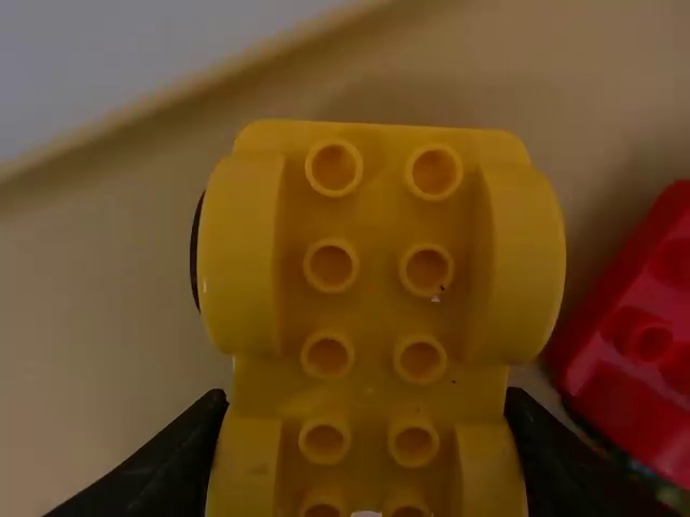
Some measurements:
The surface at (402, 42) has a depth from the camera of 9 cm.
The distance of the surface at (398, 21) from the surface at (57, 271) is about 10 cm.
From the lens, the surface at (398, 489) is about 8 cm away.
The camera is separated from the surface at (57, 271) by 10 cm.
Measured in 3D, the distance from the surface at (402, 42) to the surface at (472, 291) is 6 cm.
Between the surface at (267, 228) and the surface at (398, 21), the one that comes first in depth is the surface at (267, 228).
